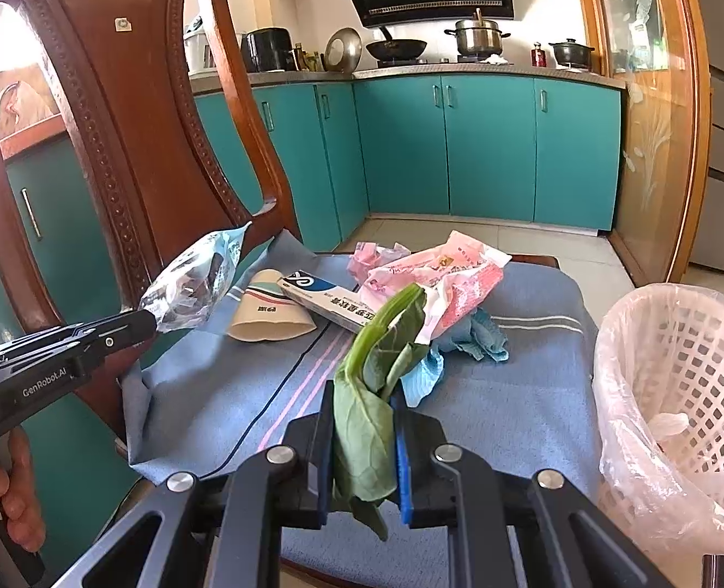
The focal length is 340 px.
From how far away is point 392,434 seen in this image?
0.09 m

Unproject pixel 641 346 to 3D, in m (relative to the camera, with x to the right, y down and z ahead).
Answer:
(0.292, 0.051, 0.256)

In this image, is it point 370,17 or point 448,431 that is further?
point 370,17

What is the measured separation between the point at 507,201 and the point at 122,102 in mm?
1548

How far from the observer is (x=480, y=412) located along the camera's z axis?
0.770 feet

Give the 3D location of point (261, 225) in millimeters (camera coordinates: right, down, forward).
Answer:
(-140, -96, 448)

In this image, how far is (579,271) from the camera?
115.3cm

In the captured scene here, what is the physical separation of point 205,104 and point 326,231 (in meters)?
0.75

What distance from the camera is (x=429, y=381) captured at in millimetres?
256

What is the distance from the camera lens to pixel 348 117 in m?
1.39

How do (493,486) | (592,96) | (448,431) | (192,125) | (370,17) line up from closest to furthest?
(493,486) < (448,431) < (192,125) < (592,96) < (370,17)

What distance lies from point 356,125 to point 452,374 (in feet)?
4.88

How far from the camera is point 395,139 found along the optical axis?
1.47 meters

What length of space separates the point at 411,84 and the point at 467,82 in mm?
254

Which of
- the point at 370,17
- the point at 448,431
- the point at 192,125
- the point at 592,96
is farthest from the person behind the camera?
the point at 370,17

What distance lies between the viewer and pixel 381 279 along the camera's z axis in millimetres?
286

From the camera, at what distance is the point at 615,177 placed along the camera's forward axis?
115.4 centimetres

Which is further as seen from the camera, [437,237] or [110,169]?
[437,237]

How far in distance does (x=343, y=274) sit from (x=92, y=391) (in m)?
0.34

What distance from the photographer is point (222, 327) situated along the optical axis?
39.1cm

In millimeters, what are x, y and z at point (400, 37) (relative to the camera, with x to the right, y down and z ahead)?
(211, -1456, 1485)

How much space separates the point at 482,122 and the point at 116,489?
1.80 meters
